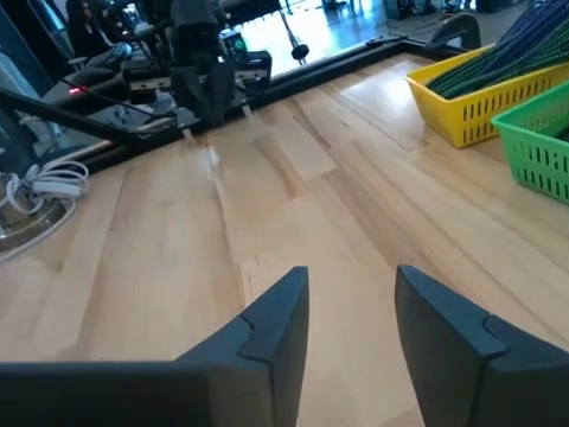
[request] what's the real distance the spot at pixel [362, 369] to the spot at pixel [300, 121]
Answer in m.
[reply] 0.415 meters
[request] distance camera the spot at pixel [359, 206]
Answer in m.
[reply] 0.349 meters
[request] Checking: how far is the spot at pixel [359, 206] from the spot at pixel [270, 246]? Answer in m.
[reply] 0.088 meters
